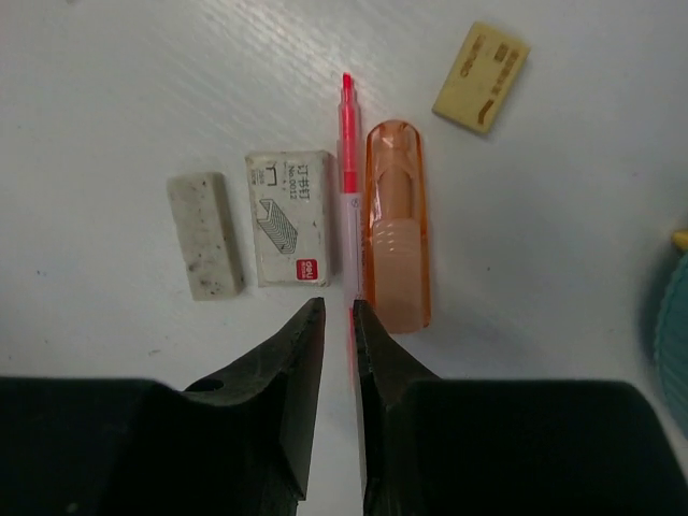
real length of the grey eraser? About 0.053 m, I think.
In the real world, how wide is the grey eraser? Roughly 0.023 m.
Edge to edge, how wide is the tan block? Somewhere near 0.022 m.
From the camera's point of view, is the tan block or the grey eraser farther away? The grey eraser is further.
Give the depth of the thin red pen relative to the camera. Somewhere near 0.166 m.
How far away does the white staple box sit from the point where this was shot? Around 0.164 m.
